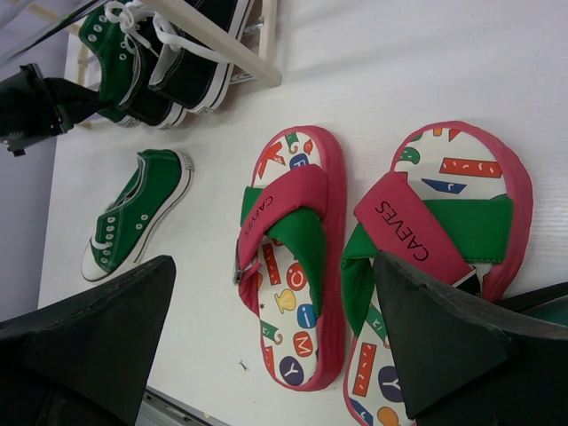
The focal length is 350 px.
Width across the green sneaker @ (161, 181), please. I need it in meters. A rough figure will do. Reply in plain English.
Close to 0.07 m.
Distance of the green sneaker @ (161, 181) from the lens in meters? A rough figure will do. Reply in plain English.
Roughly 0.45 m.
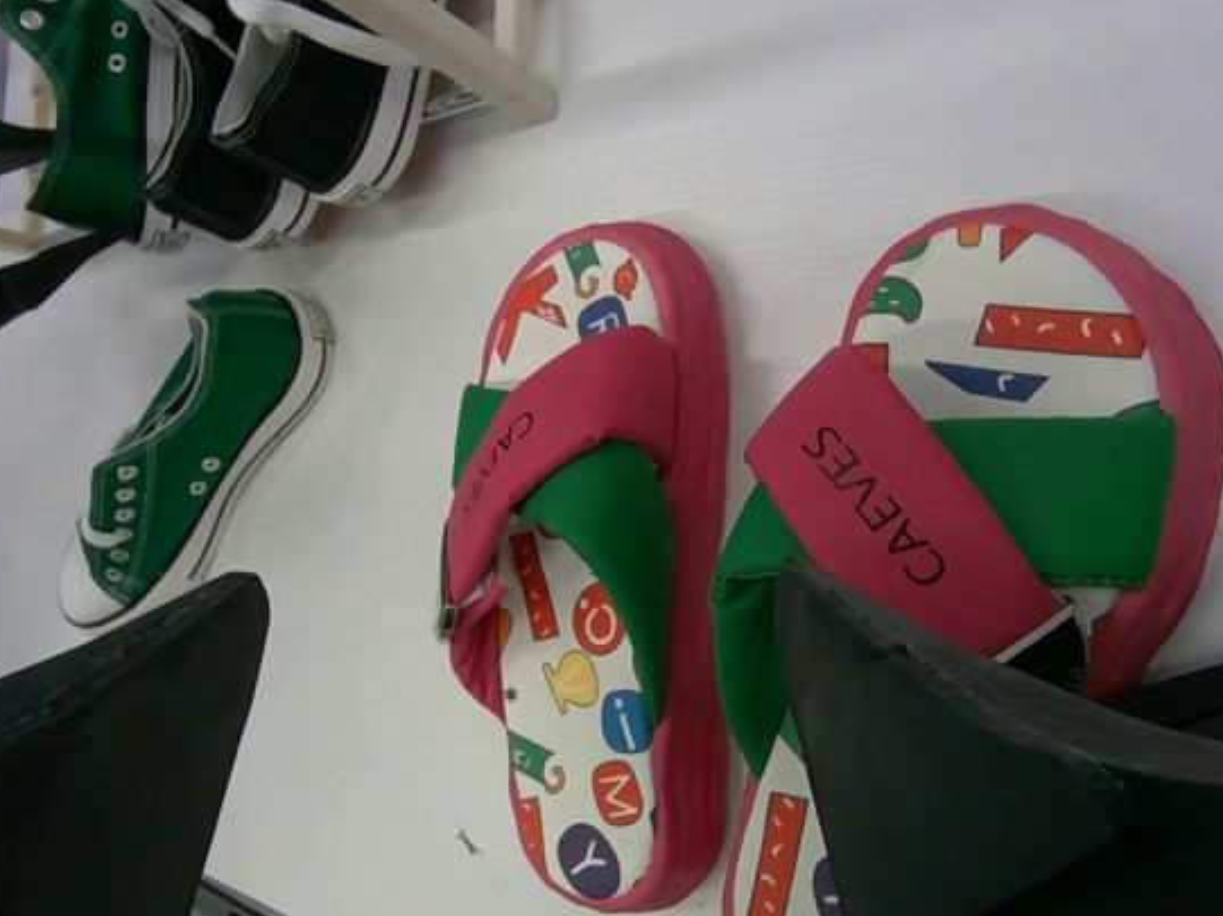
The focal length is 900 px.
Distance of the green sneaker @ (252, 372) from the lens in meters? A rough figure will do. Reply in plain English.
Roughly 0.44 m.
